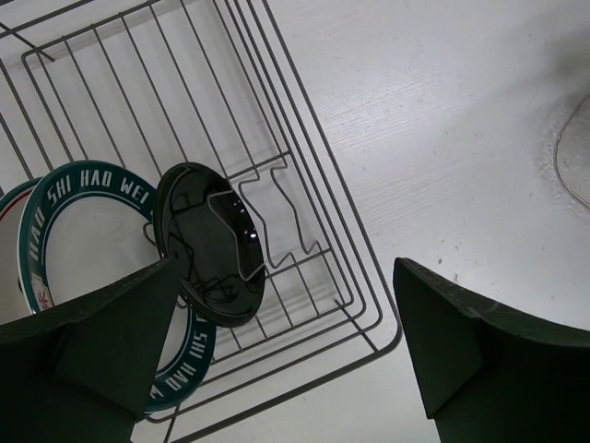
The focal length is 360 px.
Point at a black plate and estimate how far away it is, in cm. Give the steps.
Position in the image: (210, 245)
Edge pixels: (171, 168), (248, 321)
Size in pixels = √((248 - 171)² + (321 - 168)²) = 171 px
Actual size ≈ 14.5 cm
Distance from the camera = focal length × actual size / size in pixels = 360 × 14.5 / 171 = 30.5 cm
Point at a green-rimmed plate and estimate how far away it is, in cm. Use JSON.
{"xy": [64, 231], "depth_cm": 24.7}
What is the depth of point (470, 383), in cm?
8.4
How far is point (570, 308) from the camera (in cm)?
41.8
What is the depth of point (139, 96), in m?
0.377
